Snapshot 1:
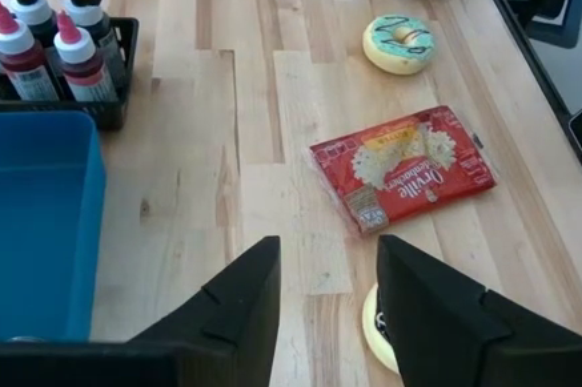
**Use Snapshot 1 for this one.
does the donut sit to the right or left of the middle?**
right

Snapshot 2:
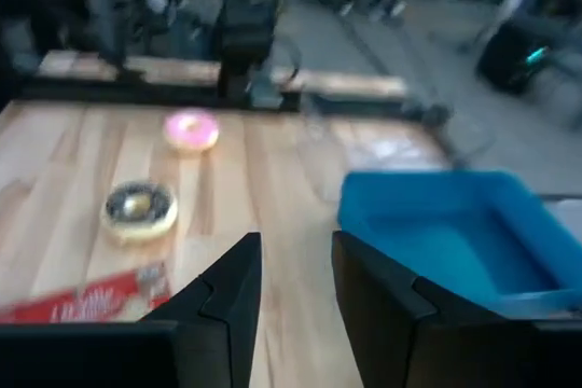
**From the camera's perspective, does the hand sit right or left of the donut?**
right

